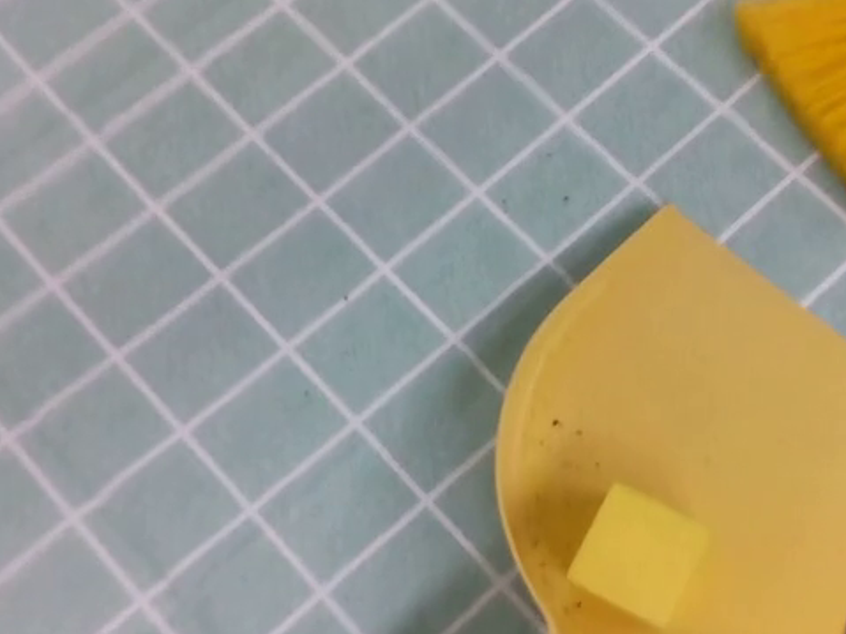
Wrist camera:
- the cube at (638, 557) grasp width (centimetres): 3.8
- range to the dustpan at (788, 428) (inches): 15.5
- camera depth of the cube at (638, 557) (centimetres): 36.4
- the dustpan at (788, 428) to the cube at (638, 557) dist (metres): 0.078
